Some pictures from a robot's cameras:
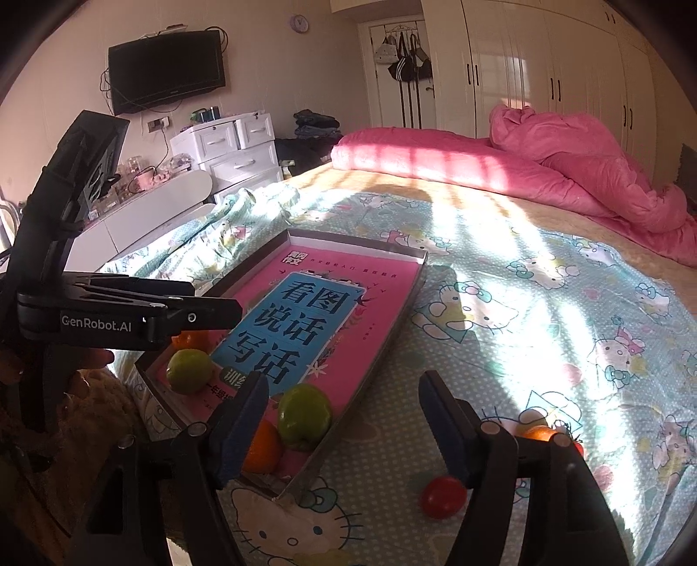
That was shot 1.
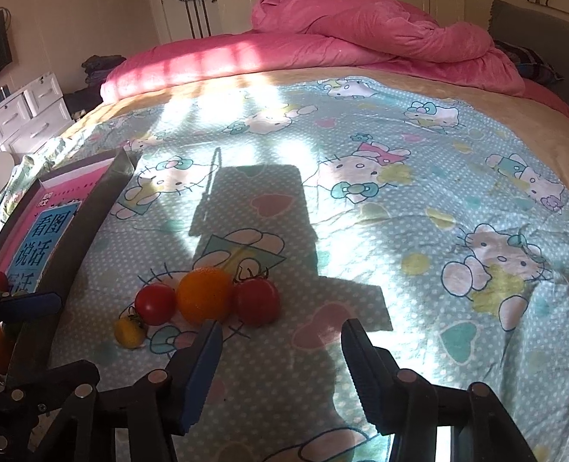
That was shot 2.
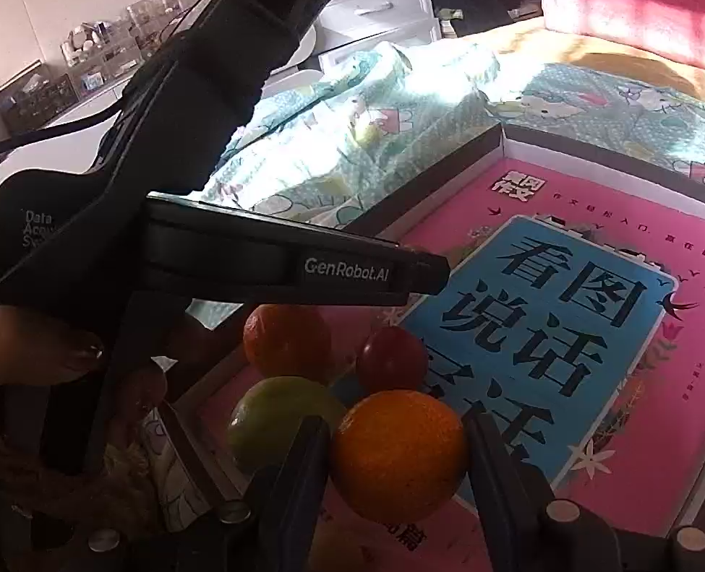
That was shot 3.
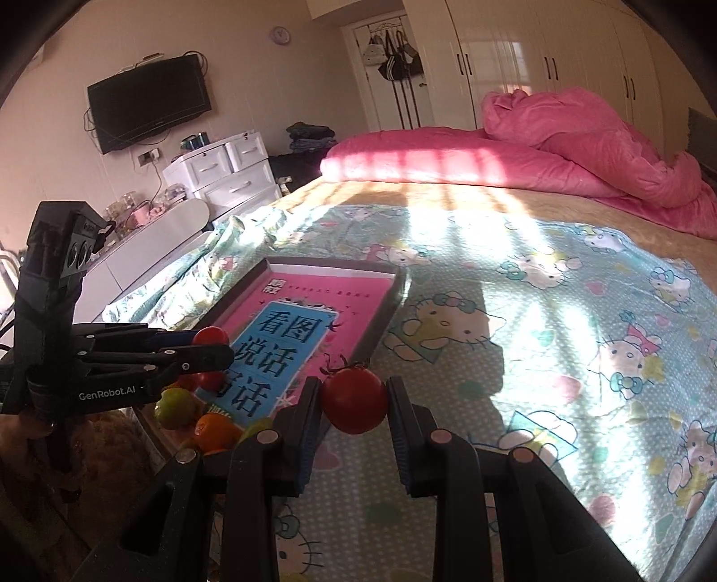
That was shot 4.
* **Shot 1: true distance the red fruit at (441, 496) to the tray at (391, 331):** 6 inches
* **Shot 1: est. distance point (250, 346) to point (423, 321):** 7 inches
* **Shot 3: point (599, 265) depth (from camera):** 9 inches
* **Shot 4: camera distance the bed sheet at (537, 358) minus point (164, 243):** -32 inches
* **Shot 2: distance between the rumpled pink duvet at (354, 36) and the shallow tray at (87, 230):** 26 inches
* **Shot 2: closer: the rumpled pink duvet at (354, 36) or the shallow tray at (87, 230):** The shallow tray
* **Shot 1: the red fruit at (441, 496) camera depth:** 5 inches
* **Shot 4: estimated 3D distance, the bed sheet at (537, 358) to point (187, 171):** 61 inches
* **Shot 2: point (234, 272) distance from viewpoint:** 7 inches
